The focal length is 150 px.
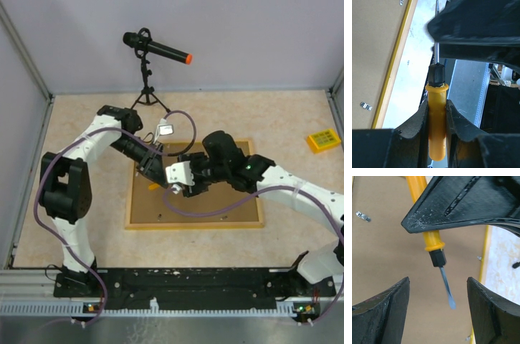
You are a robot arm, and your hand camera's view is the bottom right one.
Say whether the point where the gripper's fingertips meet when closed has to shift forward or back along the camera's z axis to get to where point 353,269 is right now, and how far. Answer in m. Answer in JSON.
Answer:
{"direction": "forward", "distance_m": 0.103}

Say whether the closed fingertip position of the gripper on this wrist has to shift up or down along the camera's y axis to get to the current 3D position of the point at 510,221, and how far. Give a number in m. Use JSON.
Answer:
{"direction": "up", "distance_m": 0.049}

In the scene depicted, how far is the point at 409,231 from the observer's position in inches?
4.78

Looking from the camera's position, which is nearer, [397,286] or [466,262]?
[397,286]

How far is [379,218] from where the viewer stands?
26.8cm

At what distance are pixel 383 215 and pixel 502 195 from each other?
0.219m

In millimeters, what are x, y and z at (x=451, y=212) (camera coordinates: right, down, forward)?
(12, -35, 113)

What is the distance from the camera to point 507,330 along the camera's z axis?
63 mm

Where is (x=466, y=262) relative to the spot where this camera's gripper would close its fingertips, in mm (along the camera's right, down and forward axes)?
(73, -14, 223)

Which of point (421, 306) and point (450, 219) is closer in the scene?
point (450, 219)

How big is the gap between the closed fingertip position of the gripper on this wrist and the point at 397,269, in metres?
0.158

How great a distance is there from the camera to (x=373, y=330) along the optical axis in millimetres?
72

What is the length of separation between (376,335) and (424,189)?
0.099m

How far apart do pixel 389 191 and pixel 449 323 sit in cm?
30.9

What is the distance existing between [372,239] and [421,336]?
22.0 centimetres

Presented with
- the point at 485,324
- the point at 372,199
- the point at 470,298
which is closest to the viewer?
the point at 485,324

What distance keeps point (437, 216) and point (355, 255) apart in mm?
193

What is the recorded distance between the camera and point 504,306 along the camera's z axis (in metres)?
0.080

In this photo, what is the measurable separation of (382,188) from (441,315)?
28.3cm

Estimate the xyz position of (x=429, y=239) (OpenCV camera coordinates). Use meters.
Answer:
(-0.005, -0.017, 0.129)

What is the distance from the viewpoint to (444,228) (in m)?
0.119

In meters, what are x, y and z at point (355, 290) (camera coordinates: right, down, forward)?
(-0.133, 0.050, 0.256)

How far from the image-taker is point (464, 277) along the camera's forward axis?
37.1 cm

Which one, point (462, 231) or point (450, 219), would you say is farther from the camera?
point (462, 231)

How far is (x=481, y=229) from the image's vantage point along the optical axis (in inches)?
15.48

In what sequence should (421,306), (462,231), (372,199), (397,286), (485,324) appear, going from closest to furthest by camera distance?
1. (485,324)
2. (397,286)
3. (372,199)
4. (421,306)
5. (462,231)

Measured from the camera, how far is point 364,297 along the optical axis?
263 mm
